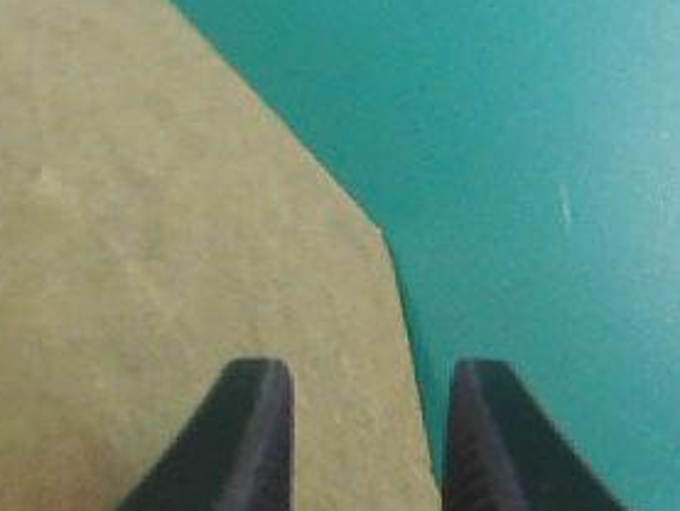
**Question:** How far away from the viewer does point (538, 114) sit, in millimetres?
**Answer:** 259 millimeters

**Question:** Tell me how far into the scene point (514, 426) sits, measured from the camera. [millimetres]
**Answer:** 104 millimeters

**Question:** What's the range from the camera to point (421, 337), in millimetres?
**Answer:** 267 millimeters

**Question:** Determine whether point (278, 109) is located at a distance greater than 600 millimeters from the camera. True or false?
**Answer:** False

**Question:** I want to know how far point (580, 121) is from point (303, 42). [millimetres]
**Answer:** 70 millimeters

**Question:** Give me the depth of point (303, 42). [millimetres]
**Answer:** 284 millimeters

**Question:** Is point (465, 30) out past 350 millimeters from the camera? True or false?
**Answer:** False

